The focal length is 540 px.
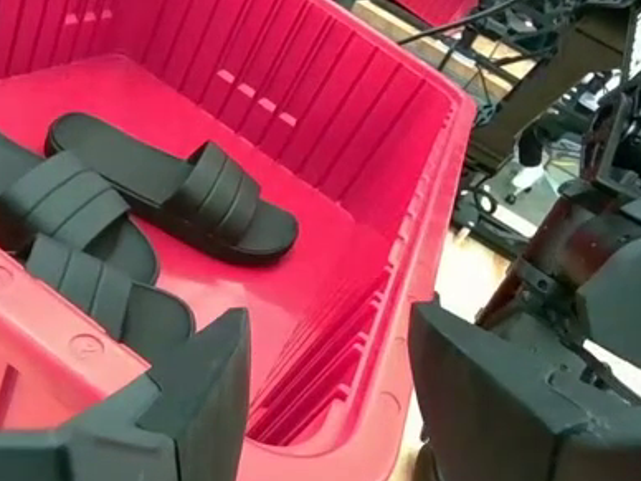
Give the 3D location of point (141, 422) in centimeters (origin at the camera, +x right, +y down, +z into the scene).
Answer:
(-2.1, 2.1, 6.1)

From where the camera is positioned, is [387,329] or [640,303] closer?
[387,329]

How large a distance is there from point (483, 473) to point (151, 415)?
4.7 cm

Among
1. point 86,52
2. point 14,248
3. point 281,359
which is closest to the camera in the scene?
point 14,248

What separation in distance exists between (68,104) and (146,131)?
88mm

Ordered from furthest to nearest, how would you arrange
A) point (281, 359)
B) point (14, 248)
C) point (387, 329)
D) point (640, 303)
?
point (281, 359) → point (14, 248) → point (640, 303) → point (387, 329)

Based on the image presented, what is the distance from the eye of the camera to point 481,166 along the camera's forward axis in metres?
0.795

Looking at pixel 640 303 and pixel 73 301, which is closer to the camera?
pixel 640 303

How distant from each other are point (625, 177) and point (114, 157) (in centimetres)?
42.1

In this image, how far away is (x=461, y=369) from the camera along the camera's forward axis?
8.2 centimetres

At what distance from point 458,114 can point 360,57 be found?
157 millimetres

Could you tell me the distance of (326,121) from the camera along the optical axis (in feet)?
2.192

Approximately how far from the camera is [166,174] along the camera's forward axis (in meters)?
0.525

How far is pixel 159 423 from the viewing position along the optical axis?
0.060m

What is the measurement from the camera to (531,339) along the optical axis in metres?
0.350

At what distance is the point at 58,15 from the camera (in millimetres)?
559

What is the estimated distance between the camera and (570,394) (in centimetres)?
7.0

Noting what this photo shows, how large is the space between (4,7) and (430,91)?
0.444 meters

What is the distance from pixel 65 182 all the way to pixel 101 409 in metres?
0.378

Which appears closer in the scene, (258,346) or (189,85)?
(258,346)

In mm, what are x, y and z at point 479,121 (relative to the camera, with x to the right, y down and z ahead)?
(215, -161, 738)

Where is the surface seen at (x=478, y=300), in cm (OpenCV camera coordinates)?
(20.2, 7.7, 70.5)

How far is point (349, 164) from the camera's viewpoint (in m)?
0.681
